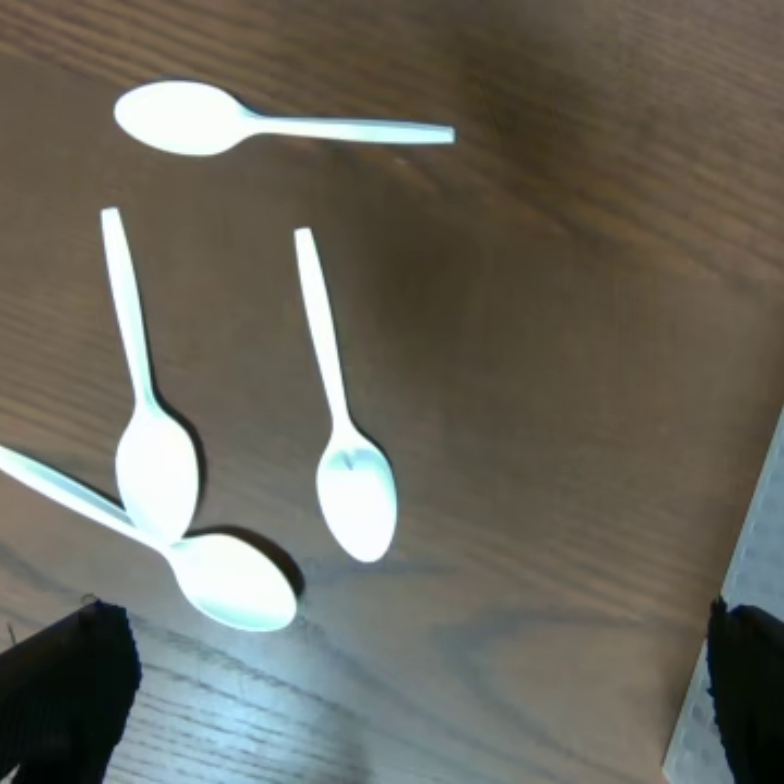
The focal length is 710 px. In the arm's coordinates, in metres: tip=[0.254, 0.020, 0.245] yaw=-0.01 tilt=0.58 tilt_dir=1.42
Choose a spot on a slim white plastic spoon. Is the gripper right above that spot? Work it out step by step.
Slim white plastic spoon: pixel (358, 501)
Going straight down, the gripper lands at: (364, 520)
Offset right in the image ~ -0.003 m
Offset up in the image ~ 0.009 m
Image right, in the arm's axes = (cos(yaw), sin(yaw)) = (cos(-0.01), sin(-0.01)) = (1.000, -0.010)
Image up, in the arm's axes = (-sin(yaw), cos(yaw)) = (0.010, 1.000)
Move = offset right * image right + offset up * image up = -0.003 * (1.000, -0.010) + 0.009 * (0.010, 1.000) = (-0.003, 0.009) m
Target = tip + move = (0.254, 0.020) + (-0.003, 0.009) = (0.251, 0.029) m
Distance to move = sqrt((-0.003)**2 + 0.009**2) = 0.009 m
Lined up (within 0.02 m)? 0.009 < 0.02, so yes
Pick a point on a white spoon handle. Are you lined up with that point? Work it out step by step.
White spoon handle: pixel (112, 227)
Going straight down, the gripper lands at: (364, 520)
Offset right in the image ~ -0.129 m
Offset up in the image ~ 0.144 m
Image right, in the arm's axes = (cos(yaw), sin(yaw)) = (cos(-0.01), sin(-0.01)) = (1.000, -0.010)
Image up, in the arm's axes = (-sin(yaw), cos(yaw)) = (0.010, 1.000)
Move = offset right * image right + offset up * image up = -0.129 * (1.000, -0.010) + 0.144 * (0.010, 1.000) = (-0.128, 0.145) m
Target = tip + move = (0.254, 0.020) + (-0.128, 0.145) = (0.126, 0.165) m
Distance to move = sqrt((-0.128)**2 + 0.145**2) = 0.193 m
Lined up (within 0.02 m)? 0.193 >= 0.02, so no
